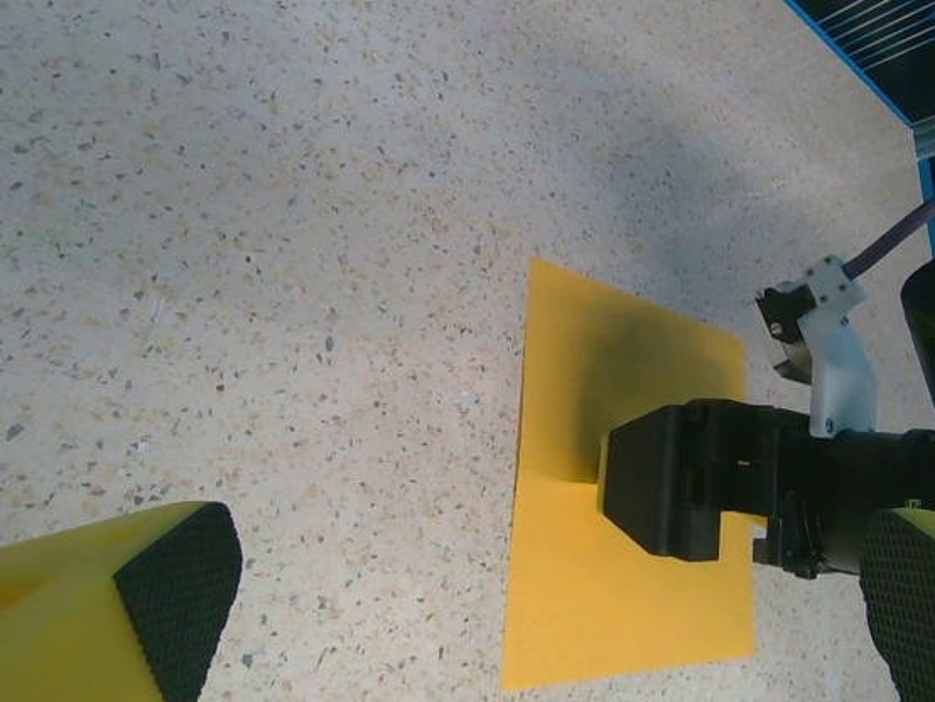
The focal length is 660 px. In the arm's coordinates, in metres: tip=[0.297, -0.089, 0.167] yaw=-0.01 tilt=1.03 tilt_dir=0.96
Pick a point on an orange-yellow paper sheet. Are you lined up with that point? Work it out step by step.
Orange-yellow paper sheet: pixel (598, 608)
Spot straight below the gripper: (202, 518)
Error right in the picture ~ 0.180 m
Error up in the picture ~ -0.040 m
Picture right, in the arm's axes = (cos(yaw), sin(yaw)) = (cos(-0.01), sin(-0.01)) = (1.000, -0.010)
Picture up, in the arm's axes = (-sin(yaw), cos(yaw)) = (0.010, 1.000)
Move = error right * picture right + error up * picture up = 0.180 * (1.000, -0.010) + (-0.040) * (0.010, 1.000) = (0.180, -0.042) m
New position = tip + move = (0.297, -0.089) + (0.180, -0.042) = (0.477, -0.131) m
Distance to move = sqrt(0.180**2 + (-0.042)**2) = 0.185 m
Lined up (within 0.02 m)? 0.185 >= 0.02, so no
